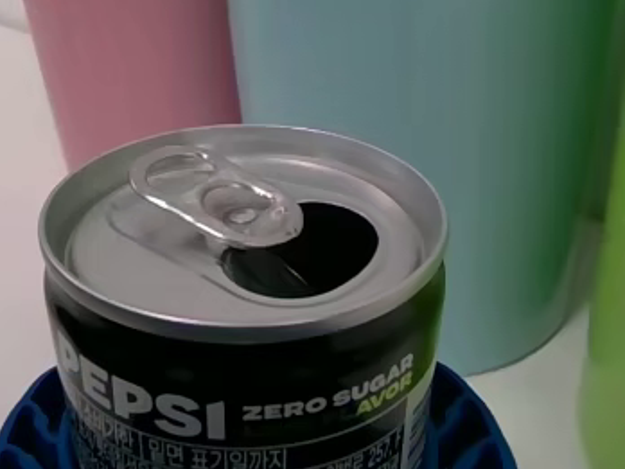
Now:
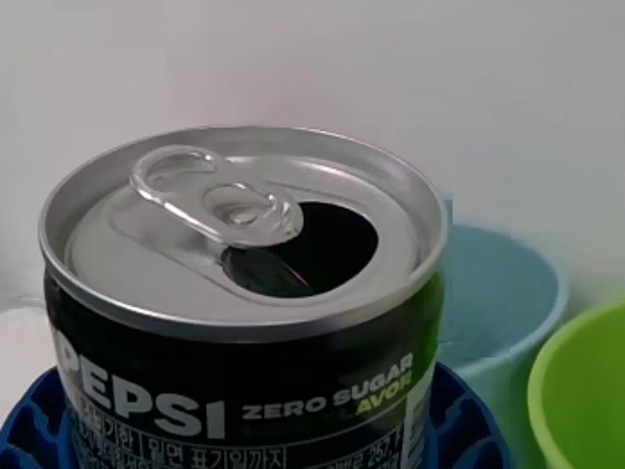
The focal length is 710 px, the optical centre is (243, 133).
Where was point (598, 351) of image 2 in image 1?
out of view
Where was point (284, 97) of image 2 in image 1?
out of view
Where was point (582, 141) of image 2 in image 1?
out of view
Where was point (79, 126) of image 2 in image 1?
out of view
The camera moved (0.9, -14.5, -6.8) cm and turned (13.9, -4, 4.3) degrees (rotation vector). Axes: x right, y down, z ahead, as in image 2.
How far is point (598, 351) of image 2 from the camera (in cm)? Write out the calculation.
Same point in image 1: out of view, so can't triangulate
Depth: about 28.5 cm
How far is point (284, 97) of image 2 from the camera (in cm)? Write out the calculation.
Same point in image 1: out of view, so can't triangulate
Depth: about 47.6 cm
